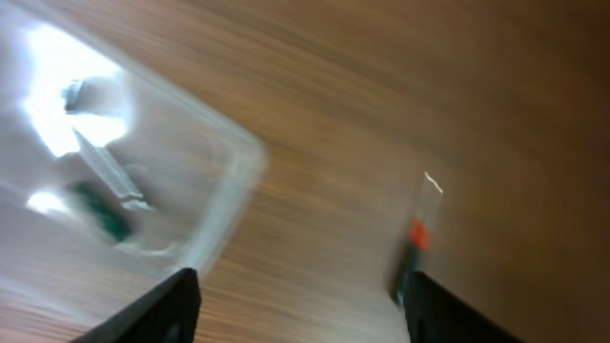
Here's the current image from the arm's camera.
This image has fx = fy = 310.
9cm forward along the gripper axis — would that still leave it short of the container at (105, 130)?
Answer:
Yes
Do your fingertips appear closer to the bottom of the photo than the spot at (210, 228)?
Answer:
Yes
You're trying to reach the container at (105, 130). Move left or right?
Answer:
left
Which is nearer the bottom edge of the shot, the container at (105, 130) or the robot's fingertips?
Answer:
The robot's fingertips
